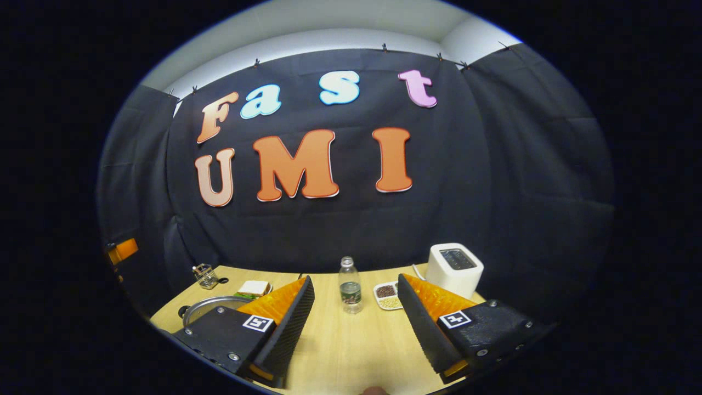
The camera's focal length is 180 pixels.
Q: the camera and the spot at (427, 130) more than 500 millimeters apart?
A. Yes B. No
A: A. Yes
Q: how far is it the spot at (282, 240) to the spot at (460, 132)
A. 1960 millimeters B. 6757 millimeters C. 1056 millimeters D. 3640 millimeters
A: C. 1056 millimeters
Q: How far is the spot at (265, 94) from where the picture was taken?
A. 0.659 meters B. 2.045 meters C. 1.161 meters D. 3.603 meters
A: A. 0.659 meters
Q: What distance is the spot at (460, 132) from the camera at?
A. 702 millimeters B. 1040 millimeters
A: A. 702 millimeters
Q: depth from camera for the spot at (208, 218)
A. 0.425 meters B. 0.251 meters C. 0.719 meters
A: C. 0.719 meters
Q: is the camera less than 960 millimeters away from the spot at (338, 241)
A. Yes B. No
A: A. Yes
